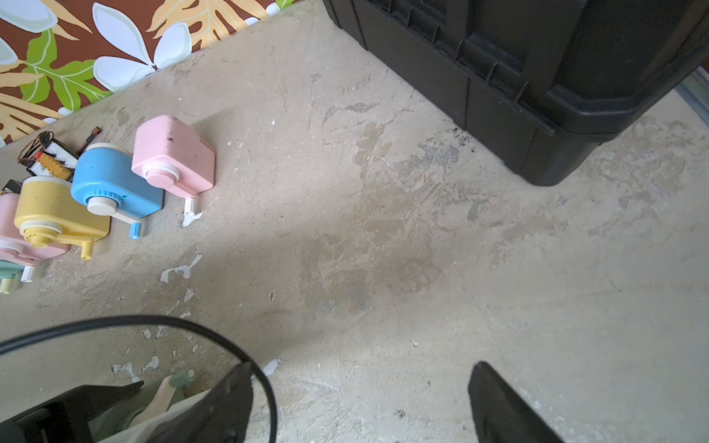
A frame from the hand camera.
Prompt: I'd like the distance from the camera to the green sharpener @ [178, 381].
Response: Maybe 283 millimeters.

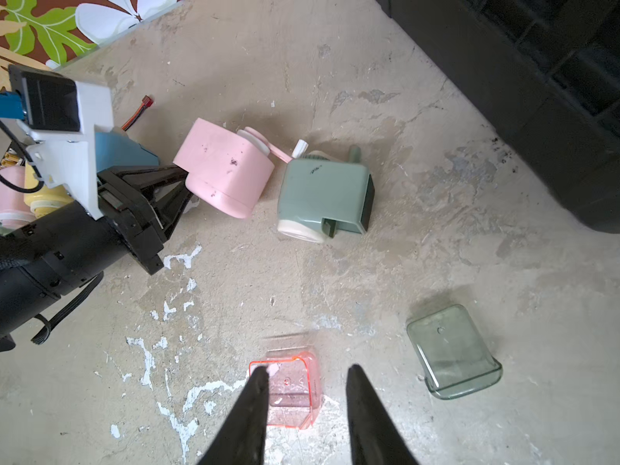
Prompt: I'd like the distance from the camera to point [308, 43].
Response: Maybe 329 millimeters.

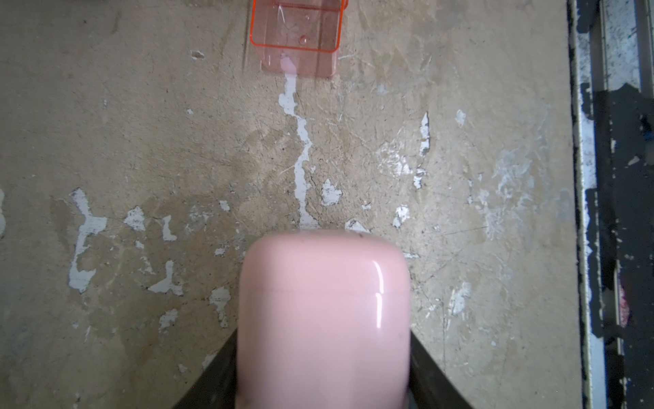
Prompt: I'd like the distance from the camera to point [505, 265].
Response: Maybe 141 millimeters.

